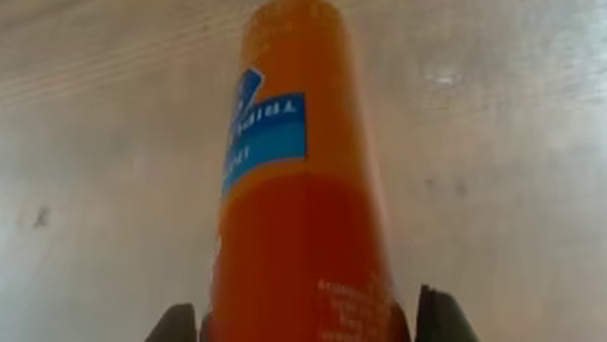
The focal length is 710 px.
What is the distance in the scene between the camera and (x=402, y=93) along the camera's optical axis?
0.224 meters

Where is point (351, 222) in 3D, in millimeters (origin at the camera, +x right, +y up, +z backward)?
(6, -6, -95)

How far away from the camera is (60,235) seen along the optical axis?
269 millimetres

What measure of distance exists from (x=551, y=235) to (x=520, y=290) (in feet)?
0.098

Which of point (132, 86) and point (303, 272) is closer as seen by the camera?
point (303, 272)

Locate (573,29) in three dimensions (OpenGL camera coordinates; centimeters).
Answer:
(7.9, 4.2, -20.9)

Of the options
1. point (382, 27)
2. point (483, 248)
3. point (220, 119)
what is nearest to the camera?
point (382, 27)

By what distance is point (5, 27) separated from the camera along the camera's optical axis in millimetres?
211

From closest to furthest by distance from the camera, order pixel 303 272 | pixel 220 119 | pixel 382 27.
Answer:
1. pixel 303 272
2. pixel 382 27
3. pixel 220 119

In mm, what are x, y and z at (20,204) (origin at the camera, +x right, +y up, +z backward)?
(-104, -12, -259)

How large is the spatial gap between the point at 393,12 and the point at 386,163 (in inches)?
2.26

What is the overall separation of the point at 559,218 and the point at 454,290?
50 millimetres

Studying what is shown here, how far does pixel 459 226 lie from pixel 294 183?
17.5 centimetres

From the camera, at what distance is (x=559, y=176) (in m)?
0.246

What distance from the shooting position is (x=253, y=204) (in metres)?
0.097

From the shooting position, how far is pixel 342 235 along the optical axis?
92 millimetres

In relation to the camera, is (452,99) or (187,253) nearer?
(452,99)

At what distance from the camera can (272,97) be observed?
0.371 feet

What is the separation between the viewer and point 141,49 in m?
0.215

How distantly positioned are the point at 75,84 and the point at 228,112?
0.165 ft

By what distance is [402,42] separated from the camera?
0.213m

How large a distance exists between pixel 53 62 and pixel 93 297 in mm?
112

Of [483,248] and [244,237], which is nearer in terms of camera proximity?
[244,237]
